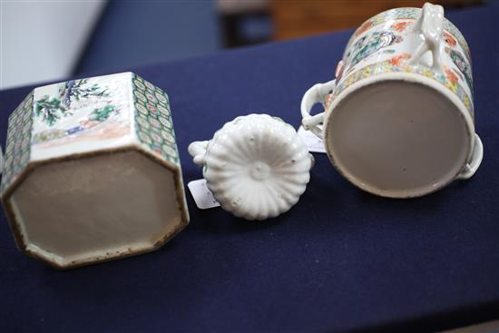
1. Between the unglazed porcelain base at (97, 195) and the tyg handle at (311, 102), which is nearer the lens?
the unglazed porcelain base
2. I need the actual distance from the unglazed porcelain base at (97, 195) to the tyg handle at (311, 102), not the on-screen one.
8.6 in
